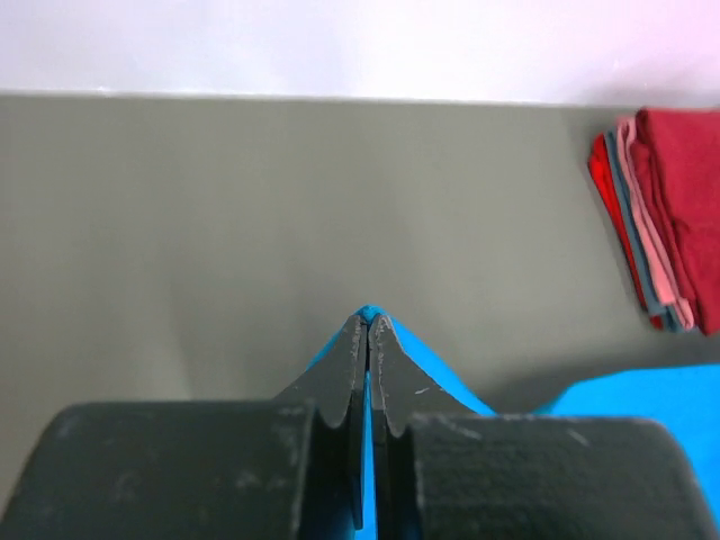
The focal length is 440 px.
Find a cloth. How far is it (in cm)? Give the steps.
Position in the image: (660, 269)
Edge pixels: (619, 122), (679, 323)
Span in the image = √((679 − 619)² + (323 − 122)²) = 210 px
Physical span ≈ 21.0 cm
Distance = focal length × physical span / span in the image = 440 × 21.0 / 210 = 44.0 cm
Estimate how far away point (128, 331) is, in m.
0.26
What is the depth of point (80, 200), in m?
0.27
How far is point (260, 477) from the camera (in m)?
0.03
